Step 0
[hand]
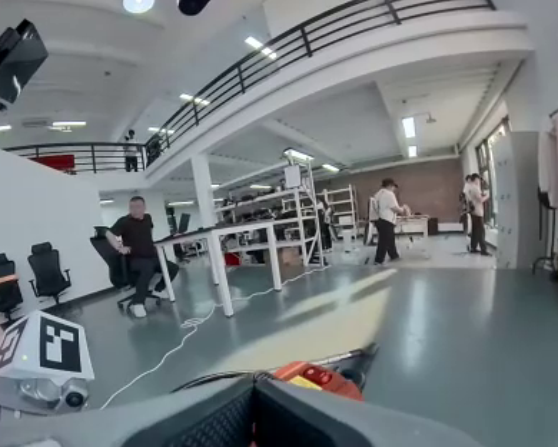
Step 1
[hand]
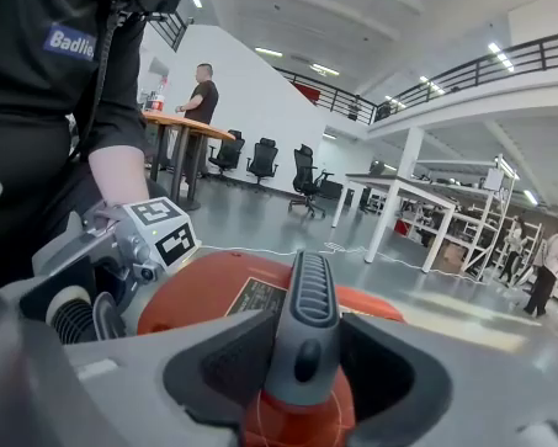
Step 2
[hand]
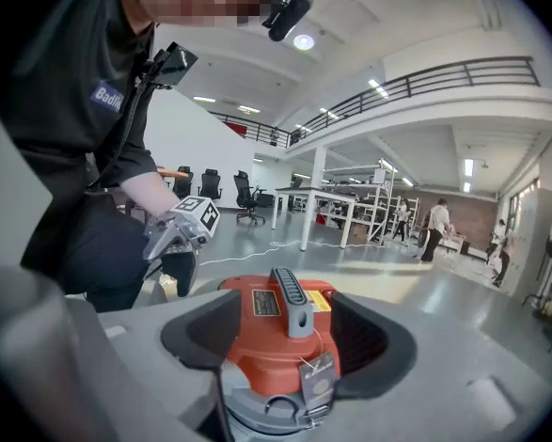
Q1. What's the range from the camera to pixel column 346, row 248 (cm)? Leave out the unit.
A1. 184

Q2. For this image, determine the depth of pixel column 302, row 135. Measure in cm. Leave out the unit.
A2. 538

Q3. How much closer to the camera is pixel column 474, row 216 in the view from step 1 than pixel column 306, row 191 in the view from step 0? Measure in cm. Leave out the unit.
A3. 156

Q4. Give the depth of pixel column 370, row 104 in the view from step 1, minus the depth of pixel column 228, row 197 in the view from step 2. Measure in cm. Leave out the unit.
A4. 67

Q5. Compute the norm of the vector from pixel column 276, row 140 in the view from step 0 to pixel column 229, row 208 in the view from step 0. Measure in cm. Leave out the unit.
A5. 208

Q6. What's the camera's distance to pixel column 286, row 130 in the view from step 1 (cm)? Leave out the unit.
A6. 380

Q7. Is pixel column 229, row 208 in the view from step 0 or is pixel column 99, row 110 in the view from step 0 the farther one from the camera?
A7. pixel column 99, row 110 in the view from step 0

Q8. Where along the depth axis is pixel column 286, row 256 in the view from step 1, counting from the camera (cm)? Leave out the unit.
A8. 120

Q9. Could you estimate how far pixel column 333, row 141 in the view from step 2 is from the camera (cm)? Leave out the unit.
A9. 323

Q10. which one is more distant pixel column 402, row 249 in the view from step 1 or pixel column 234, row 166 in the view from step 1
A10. pixel column 234, row 166 in the view from step 1

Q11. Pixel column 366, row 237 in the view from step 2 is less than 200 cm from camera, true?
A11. no

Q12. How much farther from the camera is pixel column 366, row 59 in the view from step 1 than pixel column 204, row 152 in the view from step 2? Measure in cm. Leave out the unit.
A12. 136

